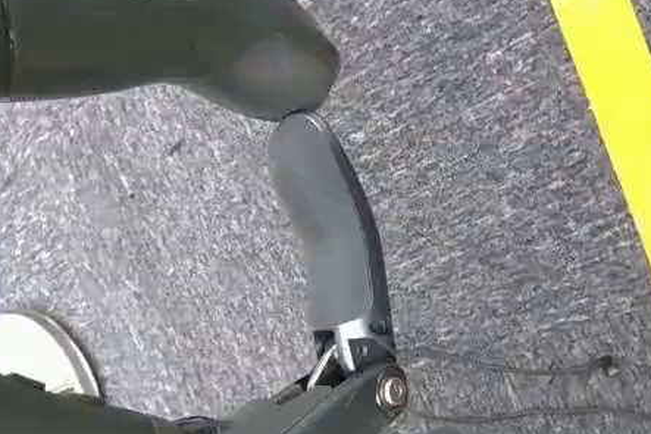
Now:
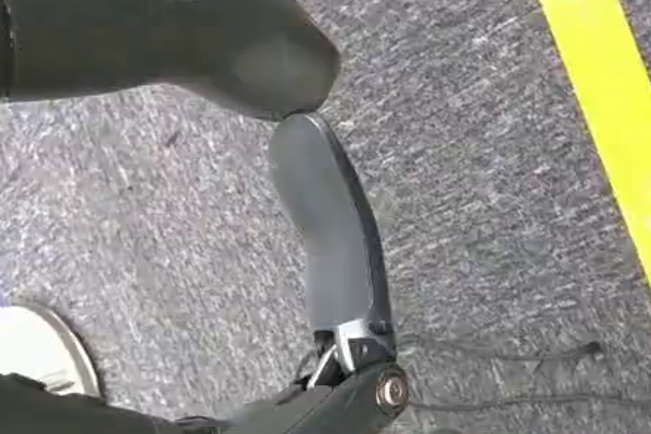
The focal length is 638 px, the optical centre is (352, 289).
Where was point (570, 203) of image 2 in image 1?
[585, 219]
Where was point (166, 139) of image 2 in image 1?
[170, 147]
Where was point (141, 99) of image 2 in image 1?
[144, 106]
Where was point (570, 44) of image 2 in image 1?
[587, 60]
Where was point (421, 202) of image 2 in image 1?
[433, 215]
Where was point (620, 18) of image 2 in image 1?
[639, 36]
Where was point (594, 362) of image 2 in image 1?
[607, 376]
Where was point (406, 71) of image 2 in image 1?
[418, 83]
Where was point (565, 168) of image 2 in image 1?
[580, 184]
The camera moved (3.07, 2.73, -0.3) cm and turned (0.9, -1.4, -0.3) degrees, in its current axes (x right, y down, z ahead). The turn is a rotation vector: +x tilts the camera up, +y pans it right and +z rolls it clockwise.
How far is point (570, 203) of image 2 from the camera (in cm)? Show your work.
Match in image 1: (585, 219)
Lens distortion: small
Corrected for the turn = (585, 219) rotated by (-0.9, 1.4, 0.3) degrees = (603, 230)
Disparity in x = 603 - 570 = 33 px
Pixels from centre = 603 - 352 = 251 px
Depth = (focal length * move right - pixels from centre * move ahead) / disparity = (638 * 3.07 - 251 * (-0.3)) / 33 = (1958.66 - (-75.3)) / 33 = 2033.96 / 33 = 61.6 cm
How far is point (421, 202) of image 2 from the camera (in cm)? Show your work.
Match in image 1: (433, 215)
Lens distortion: small
Corrected for the turn = (433, 215) rotated by (-0.9, 1.4, 0.3) degrees = (449, 225)
Disparity in x = 449 - 421 = 28 px
Pixels from centre = 449 - 352 = 97 px
Depth = (focal length * move right - pixels from centre * move ahead) / disparity = (638 * 3.07 - 97 * (-0.3)) / 28 = (1958.66 - (-29.1)) / 28 = 1987.76 / 28 = 71.0 cm
